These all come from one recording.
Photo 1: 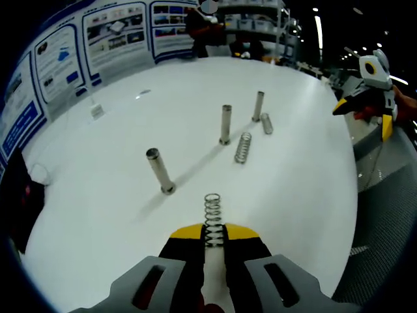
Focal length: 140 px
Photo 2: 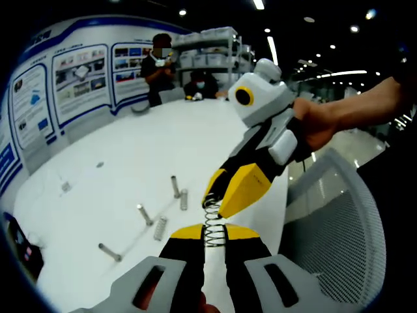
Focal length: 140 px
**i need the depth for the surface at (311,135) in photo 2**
6.3 inches.

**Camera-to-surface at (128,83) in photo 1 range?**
20.6 inches.

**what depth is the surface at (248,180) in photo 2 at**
4.4 inches.

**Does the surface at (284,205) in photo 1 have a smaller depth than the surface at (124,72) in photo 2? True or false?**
True.

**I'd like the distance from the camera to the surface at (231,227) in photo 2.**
3.8 inches.

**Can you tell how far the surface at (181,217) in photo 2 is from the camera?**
10.2 inches.

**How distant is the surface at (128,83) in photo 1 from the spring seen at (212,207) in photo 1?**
27.9 inches.

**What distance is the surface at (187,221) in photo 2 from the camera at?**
9.8 inches.

